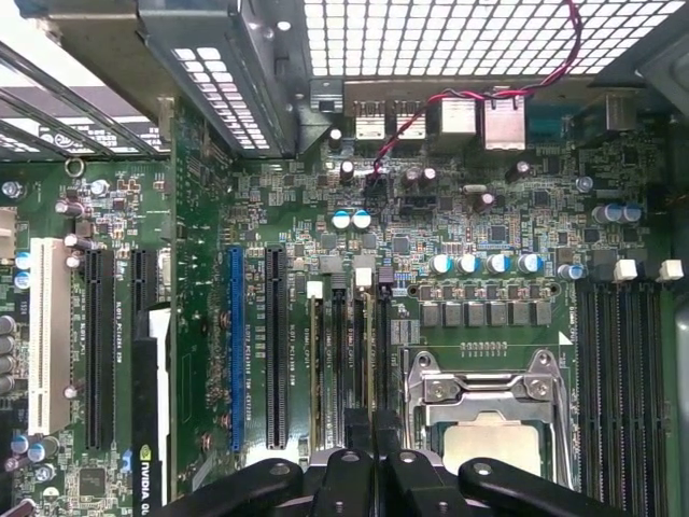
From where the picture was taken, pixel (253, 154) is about 19.5 centimeters away.
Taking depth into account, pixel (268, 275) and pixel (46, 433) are 11.7 centimeters apart.
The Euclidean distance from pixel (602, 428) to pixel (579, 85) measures 15.2 centimeters.
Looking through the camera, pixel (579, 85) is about 17.2 centimeters away.
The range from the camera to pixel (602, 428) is 19.5 centimeters.
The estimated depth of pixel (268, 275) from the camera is 19.1 centimeters.
